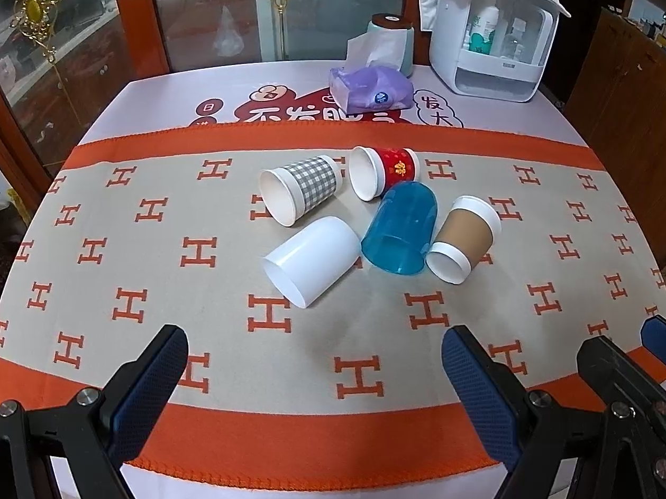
Prompt: Measure the width of the blue translucent cup at pixel (408,218) from the image.
a. 38 millimeters
b. 13 millimeters
c. 22 millimeters
d. 66 millimeters
Response: d

Prompt: Quick one: the blue translucent cup at pixel (408,218) or the purple tissue pack, which is farther out from the camera?
a. the purple tissue pack
b. the blue translucent cup
Response: a

Prompt: Please, the length of the blue translucent cup at pixel (408,218)?
a. 111 millimeters
b. 56 millimeters
c. 14 millimeters
d. 28 millimeters
Response: a

